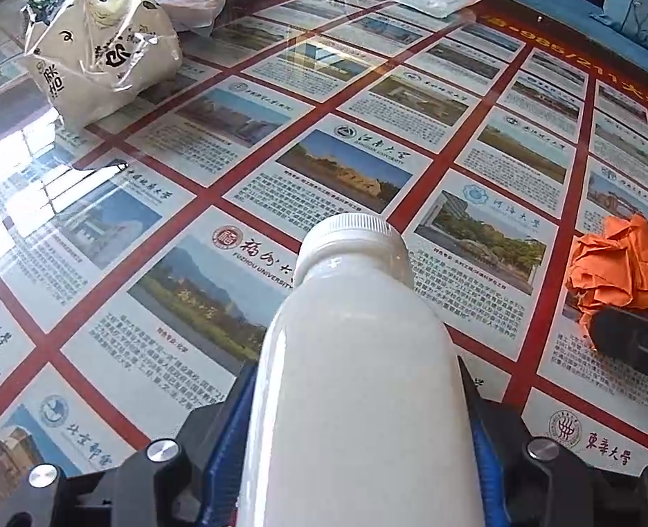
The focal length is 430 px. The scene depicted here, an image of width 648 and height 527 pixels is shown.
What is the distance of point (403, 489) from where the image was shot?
68mm

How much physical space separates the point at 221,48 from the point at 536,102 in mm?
263

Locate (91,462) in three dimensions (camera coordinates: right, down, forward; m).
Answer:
(-0.082, 0.068, 0.120)

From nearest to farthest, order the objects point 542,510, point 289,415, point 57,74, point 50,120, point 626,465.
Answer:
point 542,510
point 289,415
point 626,465
point 57,74
point 50,120

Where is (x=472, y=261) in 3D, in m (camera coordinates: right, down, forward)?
(0.069, -0.001, 0.191)

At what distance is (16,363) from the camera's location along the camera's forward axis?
137 mm

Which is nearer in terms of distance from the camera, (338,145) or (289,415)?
(289,415)

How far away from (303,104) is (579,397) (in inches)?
8.94

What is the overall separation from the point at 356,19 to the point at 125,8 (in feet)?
0.737

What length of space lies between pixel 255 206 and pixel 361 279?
10.0cm

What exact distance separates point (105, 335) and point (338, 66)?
250 mm

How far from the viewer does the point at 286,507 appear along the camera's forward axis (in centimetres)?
6.5

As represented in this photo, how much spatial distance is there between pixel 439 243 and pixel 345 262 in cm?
8.5

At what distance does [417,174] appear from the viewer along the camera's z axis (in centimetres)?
22.6

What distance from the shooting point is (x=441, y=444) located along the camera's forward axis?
77 millimetres

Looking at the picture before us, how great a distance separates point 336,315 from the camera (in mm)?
101

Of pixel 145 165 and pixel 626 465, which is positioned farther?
pixel 145 165

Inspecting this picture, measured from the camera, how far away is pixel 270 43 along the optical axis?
1.035 feet

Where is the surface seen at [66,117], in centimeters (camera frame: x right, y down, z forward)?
(-15.6, -8.6, 21.1)

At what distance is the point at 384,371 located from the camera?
8.8 centimetres

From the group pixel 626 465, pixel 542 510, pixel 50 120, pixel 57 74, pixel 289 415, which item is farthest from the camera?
pixel 50 120

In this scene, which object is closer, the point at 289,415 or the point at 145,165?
the point at 289,415

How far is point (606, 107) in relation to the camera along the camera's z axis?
0.332m
